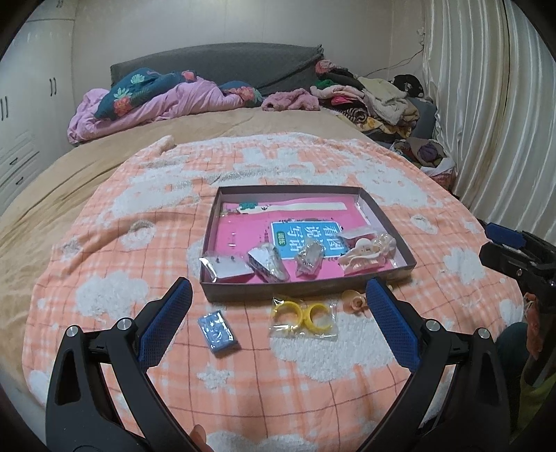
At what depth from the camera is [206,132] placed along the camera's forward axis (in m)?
0.868

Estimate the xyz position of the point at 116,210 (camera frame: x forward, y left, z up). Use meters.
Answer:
(0.386, 0.364, 0.024)

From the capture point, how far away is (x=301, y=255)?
11.62 inches

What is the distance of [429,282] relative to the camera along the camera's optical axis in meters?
0.282

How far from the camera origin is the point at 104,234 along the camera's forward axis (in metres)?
0.302

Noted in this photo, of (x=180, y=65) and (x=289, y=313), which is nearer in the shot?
(x=289, y=313)

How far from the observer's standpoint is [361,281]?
0.850 ft

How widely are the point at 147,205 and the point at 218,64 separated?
1.834 meters

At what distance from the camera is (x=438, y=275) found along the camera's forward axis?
288 millimetres

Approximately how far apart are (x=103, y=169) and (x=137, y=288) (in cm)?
62.4

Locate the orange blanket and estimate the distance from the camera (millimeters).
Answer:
(278, 389), 176 millimeters

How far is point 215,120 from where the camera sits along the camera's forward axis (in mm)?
1068

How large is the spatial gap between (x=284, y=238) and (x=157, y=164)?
47.7cm

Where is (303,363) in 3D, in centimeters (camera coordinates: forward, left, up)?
(20.1, -2.9, -16.0)

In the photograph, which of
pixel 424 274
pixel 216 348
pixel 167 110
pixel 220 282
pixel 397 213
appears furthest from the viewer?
pixel 167 110

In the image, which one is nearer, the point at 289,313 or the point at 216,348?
the point at 216,348

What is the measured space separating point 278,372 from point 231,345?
2.38 inches

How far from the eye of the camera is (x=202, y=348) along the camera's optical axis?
20.3 centimetres
